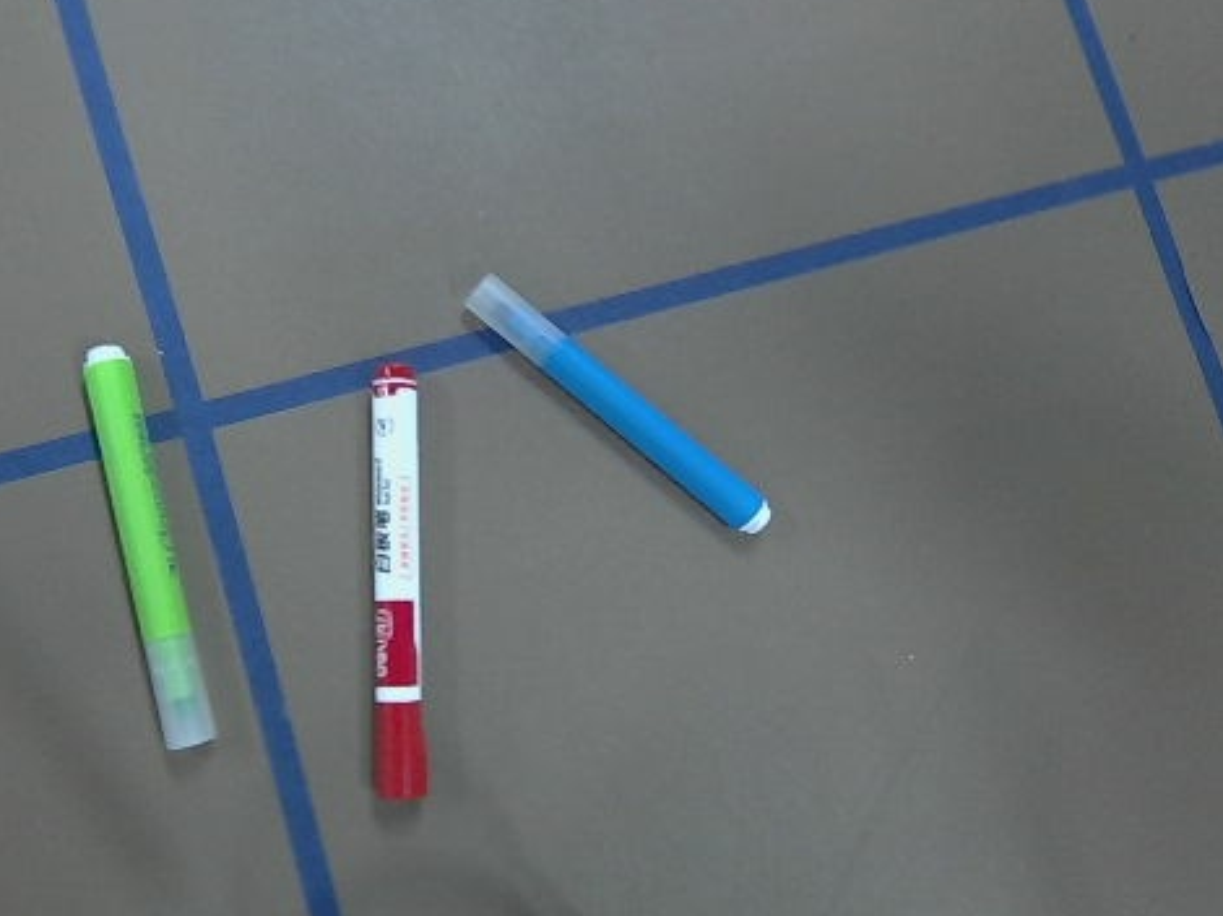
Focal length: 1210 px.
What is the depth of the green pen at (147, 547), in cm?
40.6
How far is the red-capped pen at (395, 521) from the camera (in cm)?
41.2
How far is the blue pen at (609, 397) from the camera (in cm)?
44.3
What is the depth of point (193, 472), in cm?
42.0
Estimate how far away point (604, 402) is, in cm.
43.9
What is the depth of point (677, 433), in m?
0.440
